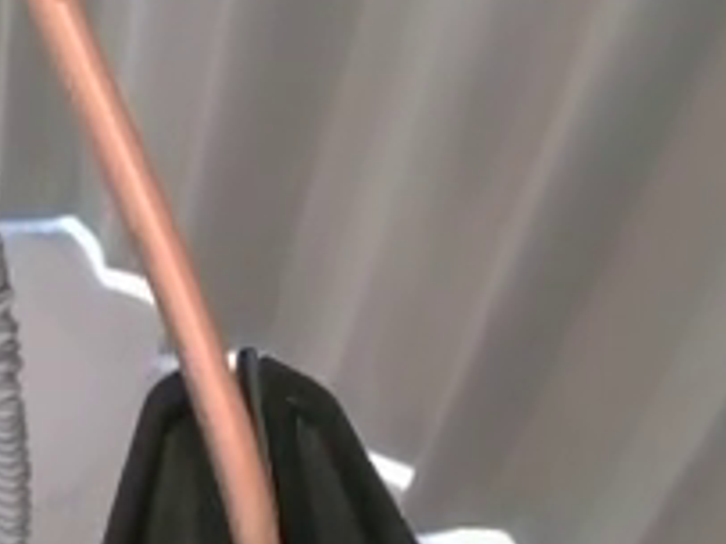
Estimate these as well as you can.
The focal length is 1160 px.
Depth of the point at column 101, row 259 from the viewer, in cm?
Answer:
173.1 cm
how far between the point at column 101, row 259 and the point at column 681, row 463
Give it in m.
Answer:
0.879 m
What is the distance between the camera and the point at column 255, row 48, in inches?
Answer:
54.2 in
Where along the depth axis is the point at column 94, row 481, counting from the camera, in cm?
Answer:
140.2 cm
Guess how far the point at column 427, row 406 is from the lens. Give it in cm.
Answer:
146.0 cm
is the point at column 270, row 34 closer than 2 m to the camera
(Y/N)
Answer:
Y
